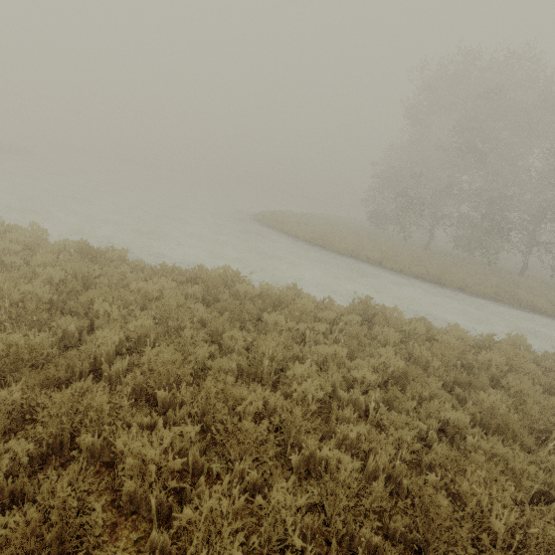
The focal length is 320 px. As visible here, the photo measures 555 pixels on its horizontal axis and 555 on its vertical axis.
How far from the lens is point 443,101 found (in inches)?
1026

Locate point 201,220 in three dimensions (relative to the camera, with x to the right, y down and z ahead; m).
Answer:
(-5.03, -3.80, 20.64)

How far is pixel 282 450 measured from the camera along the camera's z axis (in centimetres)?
427

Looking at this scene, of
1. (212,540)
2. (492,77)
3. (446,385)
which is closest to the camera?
(212,540)

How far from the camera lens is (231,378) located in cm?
434

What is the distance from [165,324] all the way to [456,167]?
81.1 ft

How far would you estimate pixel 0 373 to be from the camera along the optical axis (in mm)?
3977

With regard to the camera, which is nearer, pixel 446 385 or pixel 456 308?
pixel 446 385

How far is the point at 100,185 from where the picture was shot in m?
26.1

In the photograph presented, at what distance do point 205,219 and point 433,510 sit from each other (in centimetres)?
2011

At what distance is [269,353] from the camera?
214 inches

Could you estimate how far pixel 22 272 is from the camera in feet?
19.1

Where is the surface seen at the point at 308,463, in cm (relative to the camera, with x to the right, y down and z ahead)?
(38, 229, 407)

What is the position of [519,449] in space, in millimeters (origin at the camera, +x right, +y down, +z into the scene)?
(3450, 2435, 4773)

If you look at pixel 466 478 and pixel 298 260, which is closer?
pixel 466 478

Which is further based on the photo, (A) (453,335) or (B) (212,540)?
(A) (453,335)

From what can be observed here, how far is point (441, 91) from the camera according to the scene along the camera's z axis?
78.7ft

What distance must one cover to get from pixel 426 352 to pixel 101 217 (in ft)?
51.0

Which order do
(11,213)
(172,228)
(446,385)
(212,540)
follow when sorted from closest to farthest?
1. (212,540)
2. (446,385)
3. (11,213)
4. (172,228)

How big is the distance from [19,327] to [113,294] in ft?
4.77

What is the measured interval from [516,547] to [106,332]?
19.1 ft

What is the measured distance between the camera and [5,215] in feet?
39.1
